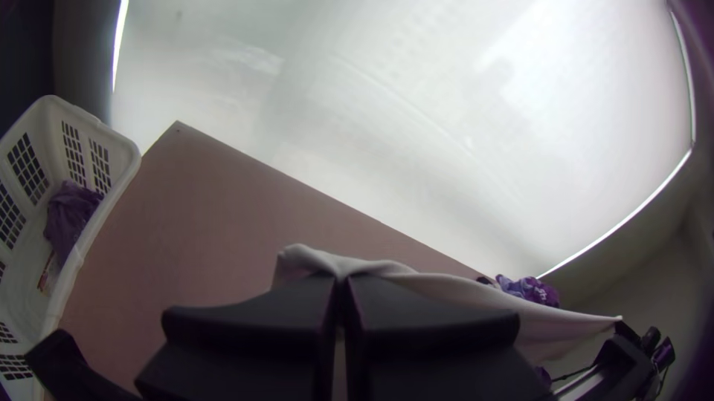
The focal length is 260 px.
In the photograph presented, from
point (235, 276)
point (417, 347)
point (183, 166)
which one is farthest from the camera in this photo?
point (183, 166)

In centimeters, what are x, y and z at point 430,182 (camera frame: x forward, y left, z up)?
(64.4, -24.0, 6.0)

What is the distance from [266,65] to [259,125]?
15.4cm

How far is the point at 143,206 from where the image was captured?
1.071 feet

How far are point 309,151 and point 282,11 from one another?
0.343m

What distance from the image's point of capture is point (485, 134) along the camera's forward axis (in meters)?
0.520

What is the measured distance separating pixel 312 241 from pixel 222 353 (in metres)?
0.434

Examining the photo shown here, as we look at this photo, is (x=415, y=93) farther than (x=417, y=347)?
Yes

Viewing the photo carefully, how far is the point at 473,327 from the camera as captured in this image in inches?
1.46

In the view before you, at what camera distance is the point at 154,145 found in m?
0.389

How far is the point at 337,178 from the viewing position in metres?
0.674

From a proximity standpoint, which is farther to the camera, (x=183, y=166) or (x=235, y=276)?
(x=183, y=166)

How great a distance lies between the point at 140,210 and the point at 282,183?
0.919 feet

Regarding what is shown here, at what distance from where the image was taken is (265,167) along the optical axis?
0.507m

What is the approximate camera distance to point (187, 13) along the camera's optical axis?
0.370 m

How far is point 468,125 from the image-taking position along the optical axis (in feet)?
1.683

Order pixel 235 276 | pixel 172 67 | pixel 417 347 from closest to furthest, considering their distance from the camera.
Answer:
pixel 417 347, pixel 235 276, pixel 172 67

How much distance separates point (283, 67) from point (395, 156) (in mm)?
330

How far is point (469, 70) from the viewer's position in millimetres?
422

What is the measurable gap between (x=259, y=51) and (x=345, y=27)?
18.5 centimetres

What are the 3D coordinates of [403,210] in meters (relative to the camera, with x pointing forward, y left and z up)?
(0.727, -0.187, -0.015)

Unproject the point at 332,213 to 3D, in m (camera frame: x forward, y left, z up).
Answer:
(0.536, 0.013, -0.017)

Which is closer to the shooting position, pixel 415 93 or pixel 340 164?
pixel 415 93
